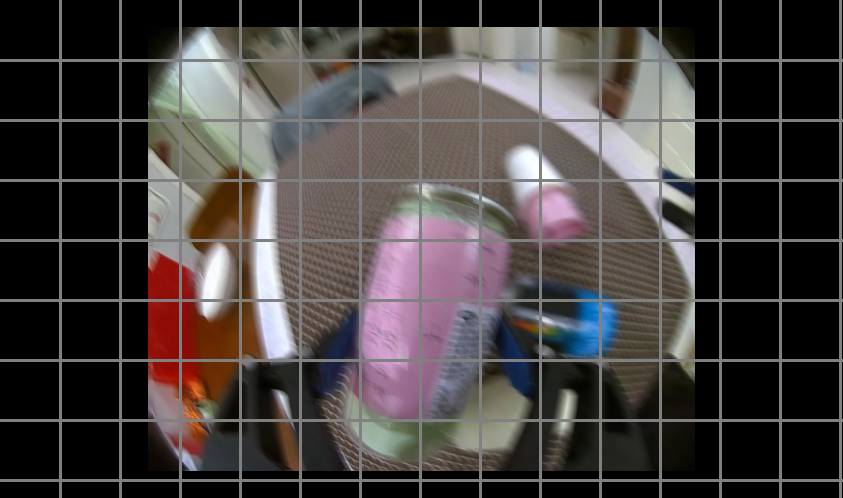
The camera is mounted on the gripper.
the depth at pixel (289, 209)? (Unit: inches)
~14.0 in.

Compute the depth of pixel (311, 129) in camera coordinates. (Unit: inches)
~21.7 in.

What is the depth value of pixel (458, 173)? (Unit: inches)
~11.8 in.

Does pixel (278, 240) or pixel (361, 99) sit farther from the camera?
Pixel (361, 99).

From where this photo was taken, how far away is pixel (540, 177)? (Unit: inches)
~8.1 in.

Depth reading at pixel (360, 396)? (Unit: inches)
~3.0 in.

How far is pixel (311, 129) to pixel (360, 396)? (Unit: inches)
~30.2 in.

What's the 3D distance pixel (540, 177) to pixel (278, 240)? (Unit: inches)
~17.0 in.

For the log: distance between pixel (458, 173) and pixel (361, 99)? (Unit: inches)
~22.2 in.

